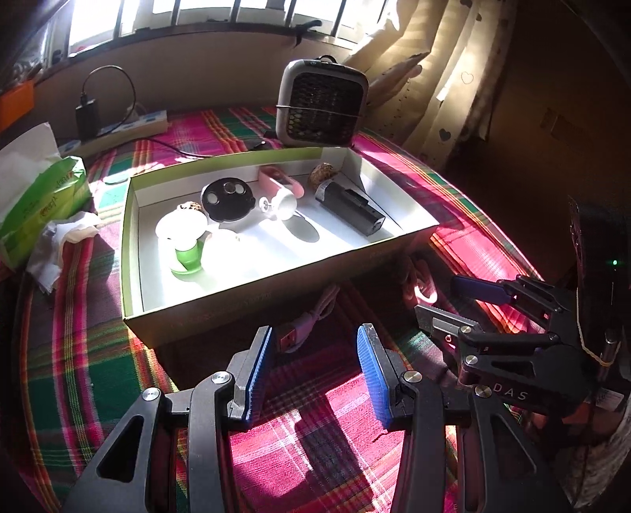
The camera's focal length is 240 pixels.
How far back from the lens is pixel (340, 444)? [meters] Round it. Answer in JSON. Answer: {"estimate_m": 0.11}
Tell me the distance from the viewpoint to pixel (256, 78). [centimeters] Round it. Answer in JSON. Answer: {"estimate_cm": 45}
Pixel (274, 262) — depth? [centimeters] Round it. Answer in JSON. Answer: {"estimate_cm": 17}
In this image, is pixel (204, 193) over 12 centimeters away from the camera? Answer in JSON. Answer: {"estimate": true}
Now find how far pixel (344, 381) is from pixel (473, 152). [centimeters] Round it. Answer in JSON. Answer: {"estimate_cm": 105}
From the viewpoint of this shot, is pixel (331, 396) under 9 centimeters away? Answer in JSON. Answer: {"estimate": false}
